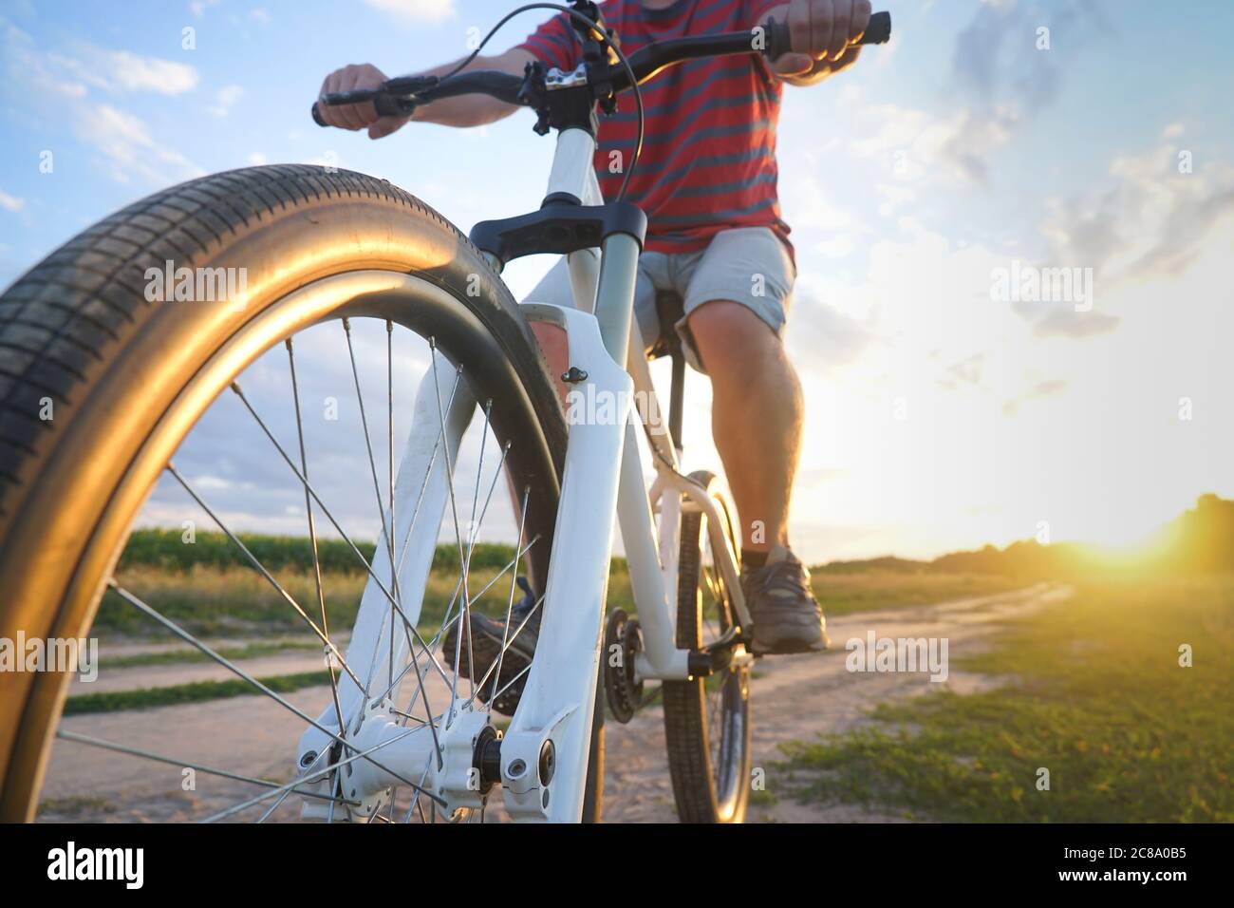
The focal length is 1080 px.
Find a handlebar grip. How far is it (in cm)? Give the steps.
Position in the image: (785, 38)
Edge pixels: (768, 40), (889, 28)
Size in pixels = sqrt((889 - 768)**2 + (40 - 28)**2) = 122 px
Physical size ~ 11.4 cm
Distance = focal length * physical size / size in pixels = 1080 * 11.4 / 122 = 100.9 cm
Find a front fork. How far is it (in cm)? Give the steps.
Position in the image: (563, 624)
Edge pixels: (365, 817), (622, 234)
Size in pixels = sqrt((622 - 365)**2 + (817 - 234)**2) = 637 px
Physical size ~ 49.4 cm
Distance = focal length * physical size / size in pixels = 1080 * 49.4 / 637 = 83.8 cm
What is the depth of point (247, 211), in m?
0.62
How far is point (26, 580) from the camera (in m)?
0.53
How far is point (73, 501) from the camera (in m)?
0.54
